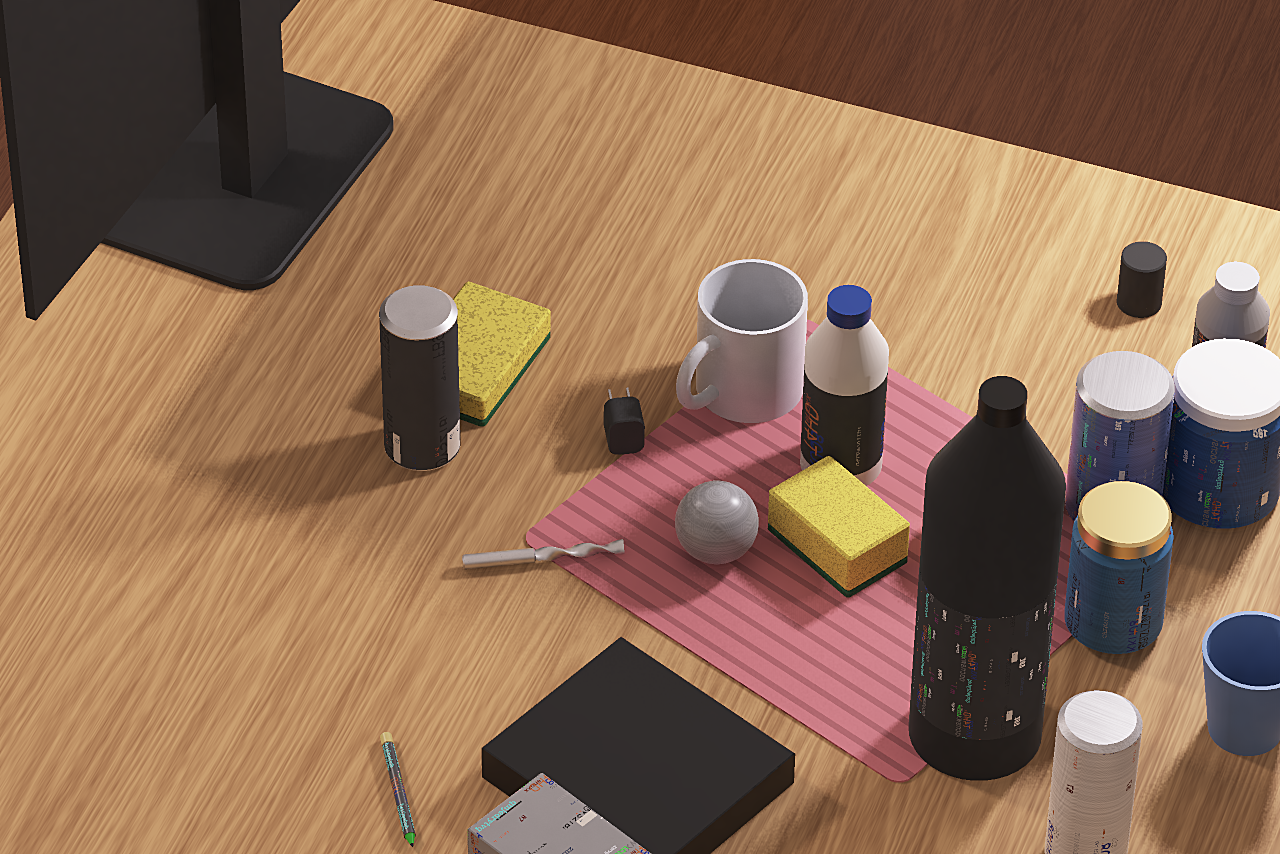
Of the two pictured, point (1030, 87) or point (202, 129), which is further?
point (1030, 87)

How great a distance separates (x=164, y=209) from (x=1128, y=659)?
799 millimetres

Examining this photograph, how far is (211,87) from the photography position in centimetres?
358.8

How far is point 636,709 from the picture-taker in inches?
128.75

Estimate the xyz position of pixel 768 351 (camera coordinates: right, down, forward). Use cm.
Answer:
(8.9, -5.2, 345.5)

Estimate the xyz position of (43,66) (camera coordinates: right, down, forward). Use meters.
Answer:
(-0.396, -0.240, 3.326)

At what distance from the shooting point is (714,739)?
325.2cm

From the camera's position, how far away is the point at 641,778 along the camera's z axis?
3228 mm

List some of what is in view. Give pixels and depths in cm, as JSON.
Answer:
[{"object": "cup", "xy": [1243, 682], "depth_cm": 330.7}, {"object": "monitor", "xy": [170, 138], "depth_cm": 355.0}]

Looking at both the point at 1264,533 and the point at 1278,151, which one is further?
the point at 1278,151

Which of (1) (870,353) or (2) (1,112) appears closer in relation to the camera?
(1) (870,353)

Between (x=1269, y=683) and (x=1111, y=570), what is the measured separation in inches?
5.14

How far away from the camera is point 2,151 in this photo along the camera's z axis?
16.816 ft

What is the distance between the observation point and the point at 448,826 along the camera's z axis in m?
3.238

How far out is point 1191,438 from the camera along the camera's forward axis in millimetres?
3380

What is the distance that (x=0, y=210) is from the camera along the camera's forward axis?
5.062m

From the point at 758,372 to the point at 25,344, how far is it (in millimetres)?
526

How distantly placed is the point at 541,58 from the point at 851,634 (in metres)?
0.632
